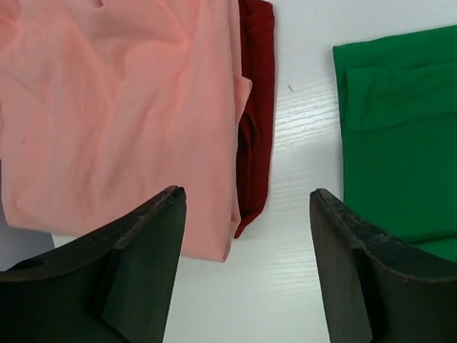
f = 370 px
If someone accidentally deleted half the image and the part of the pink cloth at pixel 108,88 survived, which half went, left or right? right
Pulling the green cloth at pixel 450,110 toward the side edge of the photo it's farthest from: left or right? left
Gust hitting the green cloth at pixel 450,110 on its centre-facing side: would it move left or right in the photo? right
